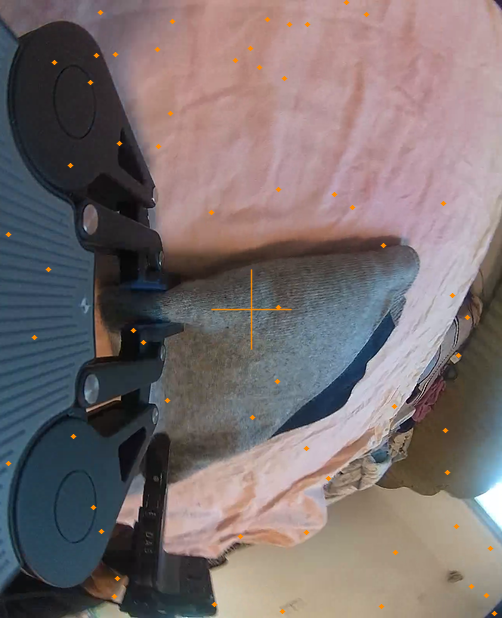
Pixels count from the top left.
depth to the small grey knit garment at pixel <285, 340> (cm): 17.8
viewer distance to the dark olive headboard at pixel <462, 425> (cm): 115.3
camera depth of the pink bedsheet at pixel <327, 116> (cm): 14.1
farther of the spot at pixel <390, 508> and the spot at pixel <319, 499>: spot at pixel <390, 508>
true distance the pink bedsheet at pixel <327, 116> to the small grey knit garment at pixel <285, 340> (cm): 14.1
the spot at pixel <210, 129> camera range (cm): 11.9
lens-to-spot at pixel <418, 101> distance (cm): 16.0
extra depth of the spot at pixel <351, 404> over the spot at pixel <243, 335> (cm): 29.6
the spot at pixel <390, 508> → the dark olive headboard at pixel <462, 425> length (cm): 121.3
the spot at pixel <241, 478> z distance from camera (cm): 39.5
